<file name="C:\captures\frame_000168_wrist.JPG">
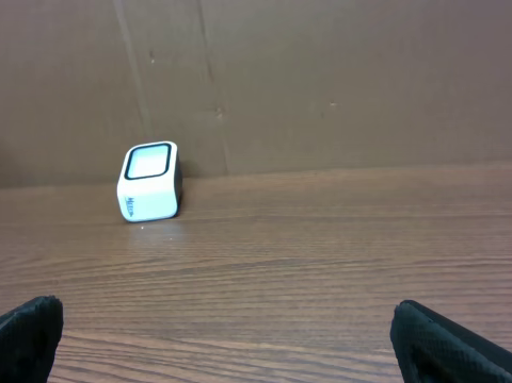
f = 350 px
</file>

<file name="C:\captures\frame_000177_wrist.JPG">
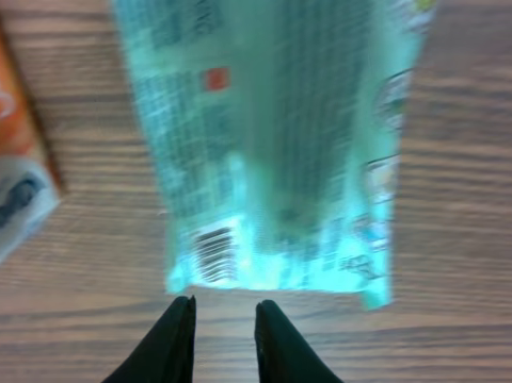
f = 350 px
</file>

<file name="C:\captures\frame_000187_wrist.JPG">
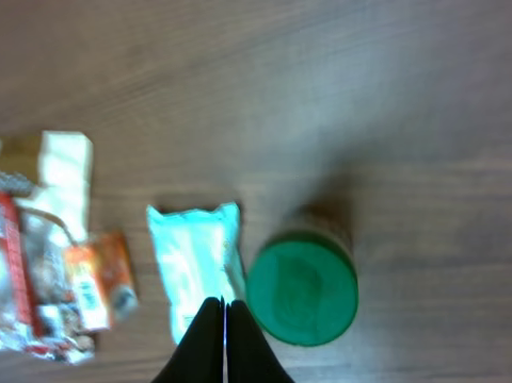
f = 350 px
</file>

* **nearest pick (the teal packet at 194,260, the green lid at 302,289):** green lid
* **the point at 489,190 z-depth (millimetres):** 250
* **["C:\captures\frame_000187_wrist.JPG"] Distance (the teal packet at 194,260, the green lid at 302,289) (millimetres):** 111
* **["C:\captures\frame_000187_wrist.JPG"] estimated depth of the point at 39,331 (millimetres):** 310
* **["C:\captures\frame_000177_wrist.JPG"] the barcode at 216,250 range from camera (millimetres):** 108
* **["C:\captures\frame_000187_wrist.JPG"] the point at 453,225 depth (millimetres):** 258
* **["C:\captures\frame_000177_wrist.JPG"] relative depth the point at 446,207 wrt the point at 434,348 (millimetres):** -33
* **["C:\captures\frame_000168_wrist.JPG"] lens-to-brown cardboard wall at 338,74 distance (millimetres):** 545
